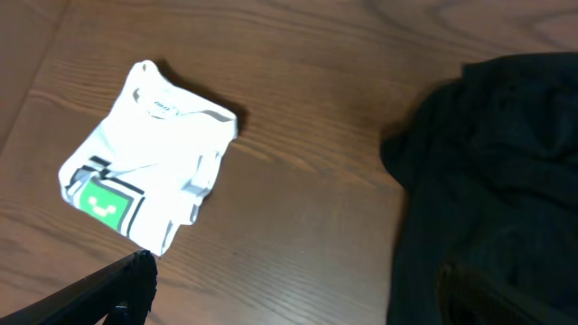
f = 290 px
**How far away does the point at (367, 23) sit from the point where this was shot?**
Around 40.5cm.

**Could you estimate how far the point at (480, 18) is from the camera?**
Around 37.6cm.

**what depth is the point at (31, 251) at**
Around 43.2cm.

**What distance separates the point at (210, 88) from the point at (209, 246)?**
Around 22.2cm.

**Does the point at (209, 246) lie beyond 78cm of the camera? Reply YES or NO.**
NO.

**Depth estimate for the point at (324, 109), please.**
Around 39.1cm.

